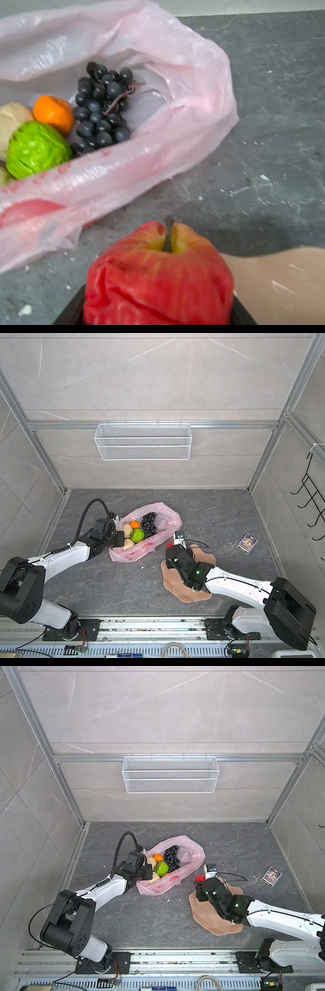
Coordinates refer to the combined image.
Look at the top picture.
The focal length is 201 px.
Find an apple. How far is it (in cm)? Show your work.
Location: (159, 280)
Edges: (85, 290), (233, 290)
Apparent size = 233 - 85 = 148 px
True size ≈ 5.3 cm
Distance = focal length × true size / apparent size = 201 × 5.3 / 148 = 7.2 cm
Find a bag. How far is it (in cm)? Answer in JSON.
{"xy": [162, 62], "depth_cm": 20.6}
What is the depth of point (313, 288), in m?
0.144
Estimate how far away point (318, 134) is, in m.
0.249
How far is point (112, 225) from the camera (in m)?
0.232
